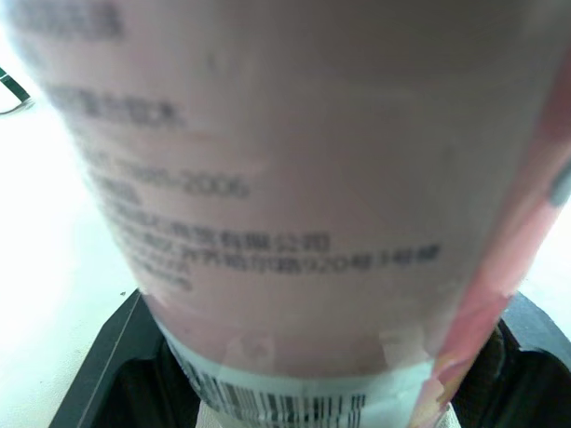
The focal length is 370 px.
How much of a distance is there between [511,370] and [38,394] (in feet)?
0.374

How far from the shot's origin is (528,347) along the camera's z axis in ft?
0.192

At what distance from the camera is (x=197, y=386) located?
66 millimetres

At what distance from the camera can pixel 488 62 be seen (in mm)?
37

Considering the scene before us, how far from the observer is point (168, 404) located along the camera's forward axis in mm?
65

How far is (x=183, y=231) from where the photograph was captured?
0.049 metres

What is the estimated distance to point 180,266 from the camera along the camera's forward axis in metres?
0.053

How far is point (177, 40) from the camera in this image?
37mm

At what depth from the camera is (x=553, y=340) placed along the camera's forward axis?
0.061 meters

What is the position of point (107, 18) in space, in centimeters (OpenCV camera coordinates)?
(-1.8, -2.0, 3.7)

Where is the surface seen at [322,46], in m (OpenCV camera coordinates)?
(0.004, -0.016, 0.036)

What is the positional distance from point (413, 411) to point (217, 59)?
0.061 meters

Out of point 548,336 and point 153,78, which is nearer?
point 153,78

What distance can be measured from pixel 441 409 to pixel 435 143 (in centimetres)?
5.2

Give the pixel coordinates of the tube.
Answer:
(291, 173)
